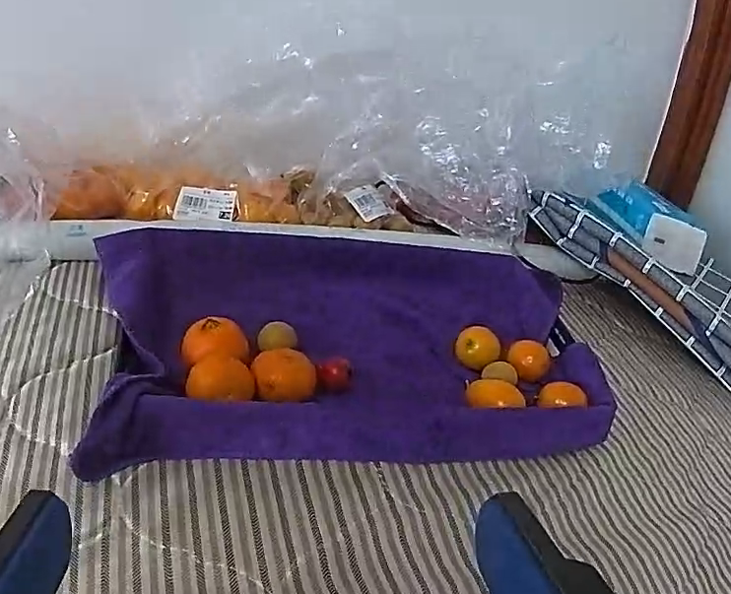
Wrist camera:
1. Find a purple towel. Give the pixel, then the depth in centimeters.
<383, 285>, 51.7 centimetres
2. Can you see a small red fruit? True or false?
true
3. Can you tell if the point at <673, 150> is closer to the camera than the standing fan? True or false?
There isn't a standing fan in this view.
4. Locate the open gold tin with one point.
I don't see an open gold tin.
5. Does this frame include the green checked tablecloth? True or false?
false
6. Find the distance between the blue-and-white box located at <659, 235> and the point at <109, 420>. Measure in centimeters.
56.9 centimetres
